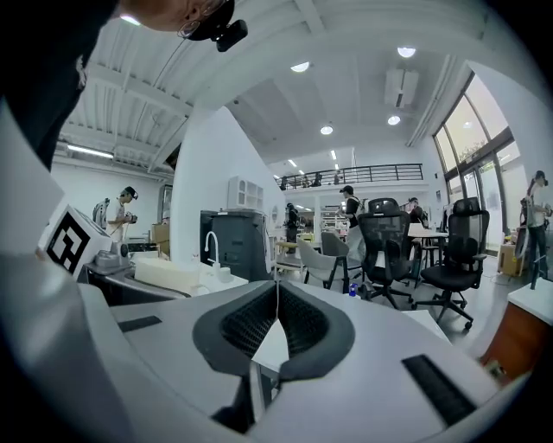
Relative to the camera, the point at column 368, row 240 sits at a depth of 3.9 ft.
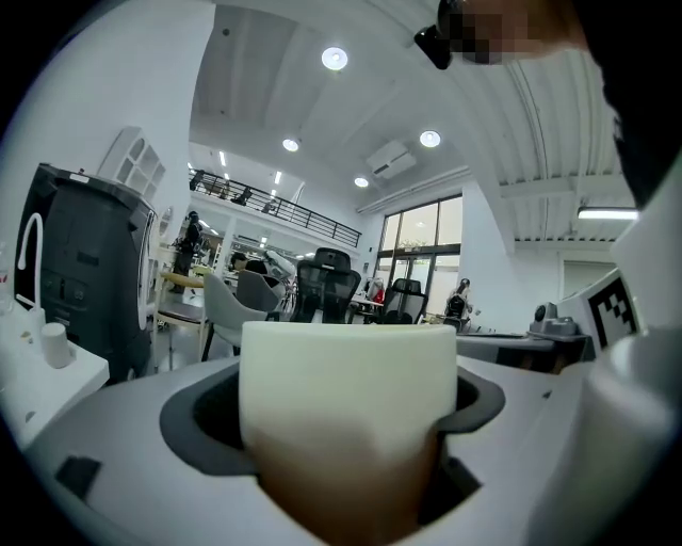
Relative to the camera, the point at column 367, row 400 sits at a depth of 0.2 ft.
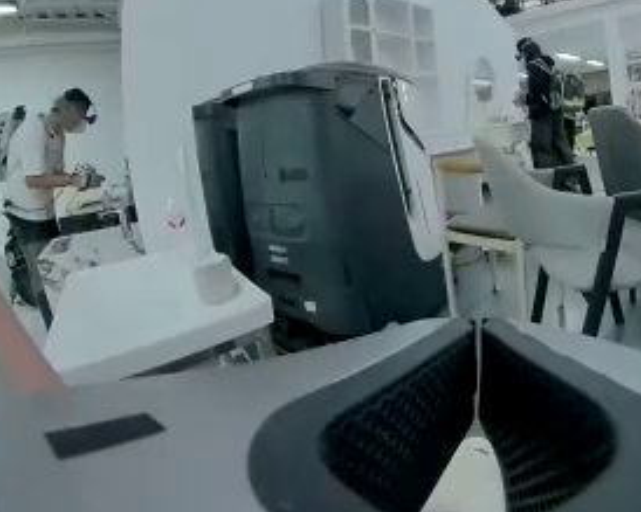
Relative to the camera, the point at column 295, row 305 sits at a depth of 4.6 ft.
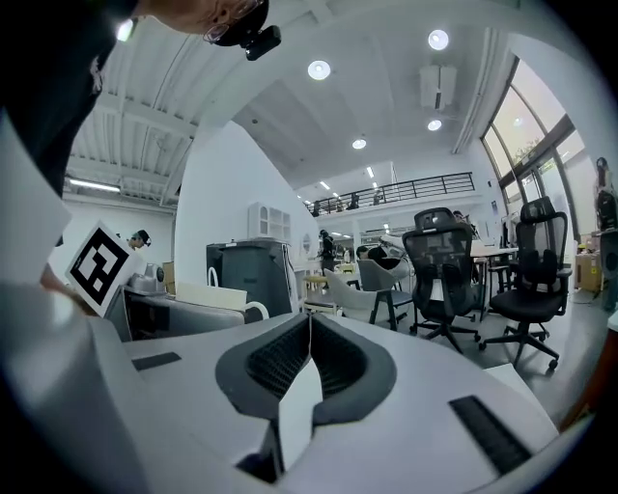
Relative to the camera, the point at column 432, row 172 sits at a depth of 13.7 ft.
